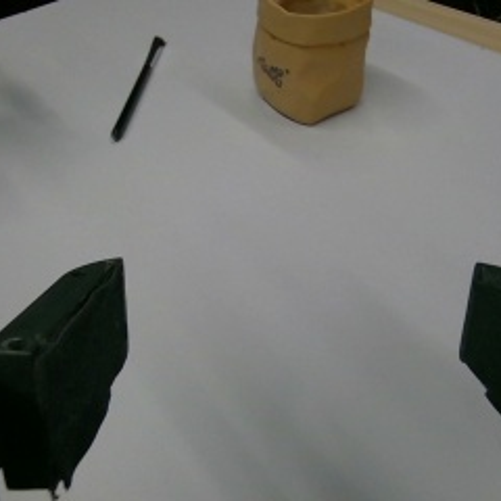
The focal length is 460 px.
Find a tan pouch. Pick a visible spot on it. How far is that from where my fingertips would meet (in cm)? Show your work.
Where the fingertips would meet: pixel (285, 276), depth ~ 11.2 cm
Tan pouch: pixel (314, 32), depth ~ 27.3 cm
Ahead = object depth - fingertip depth = 27.3 - 11.2 = 16.1 cm
Right of the fingertips ~ 3.0 cm
Down from the fingertips ~ -13.8 cm
Total distance = sqrt(ahead**2 + right**2 + down**2) = sqrt(16.1**2 + 3.0**2 + (-13.8)**2) = 21.4 cm
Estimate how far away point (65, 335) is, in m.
0.068
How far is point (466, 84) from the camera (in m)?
0.345
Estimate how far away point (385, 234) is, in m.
0.253
